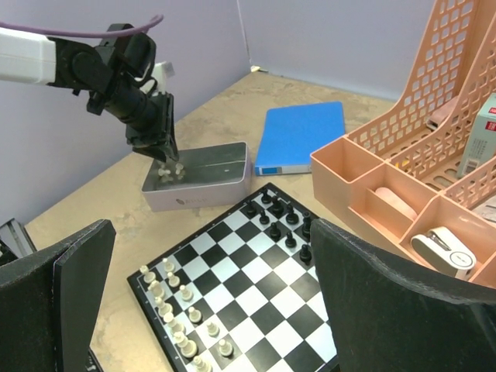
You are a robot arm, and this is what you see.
What's the along-axis gap between the gripper tips and the board at (250, 280)?
=> 107mm.
What's the along-axis gap between the gripper tips and the white pawn at (225, 349)?
=> 19mm.
Which way to the white pawn at (225, 349) from the tool tip, left or right?
=> Right.
